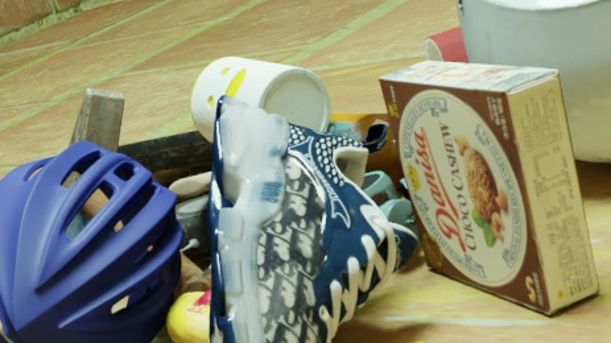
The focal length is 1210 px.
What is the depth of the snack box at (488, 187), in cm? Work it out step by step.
Endpoints: (479, 63), (526, 307)
True size ≈ 16.0 cm
Apparent size = √((526 - 479)² + (307 - 63)²) = 248 px
Depth = focal length × true size / apparent size = 1210 × 16.0 / 248 = 78.1 cm
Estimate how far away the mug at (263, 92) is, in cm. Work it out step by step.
Endpoints: (190, 102), (327, 92)
True size ≈ 12.3 cm
Apparent size = √((327 - 190)² + (102 - 92)²) = 137 px
Depth = focal length × true size / apparent size = 1210 × 12.3 / 137 = 108.6 cm
